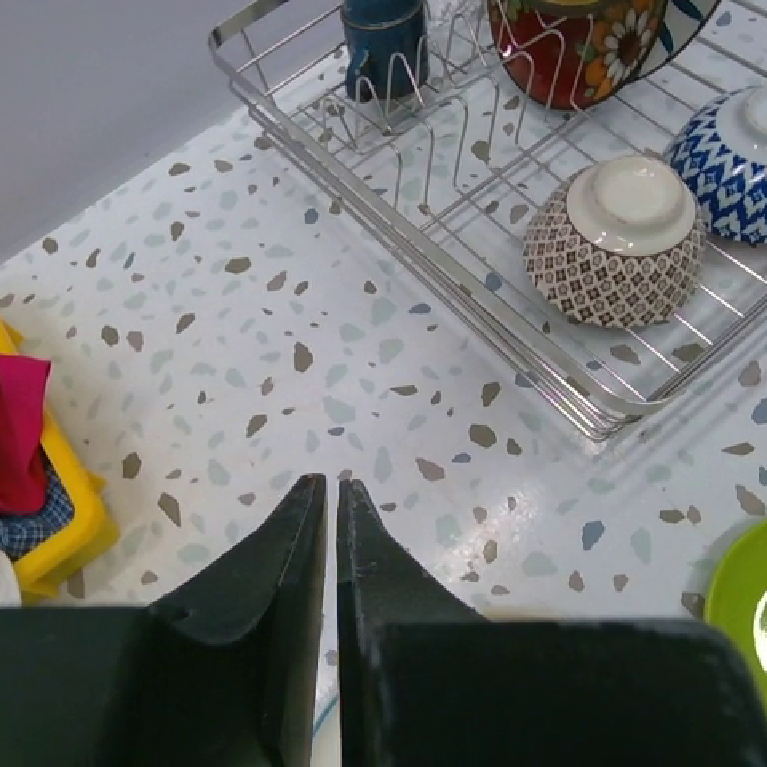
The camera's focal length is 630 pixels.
> Using the camera's axis convention (x right, y up, z backward), give the vector in inches that goes from the gripper's fingertips to the dark blue ceramic mug.
[0.9, 11.3, -12.1]
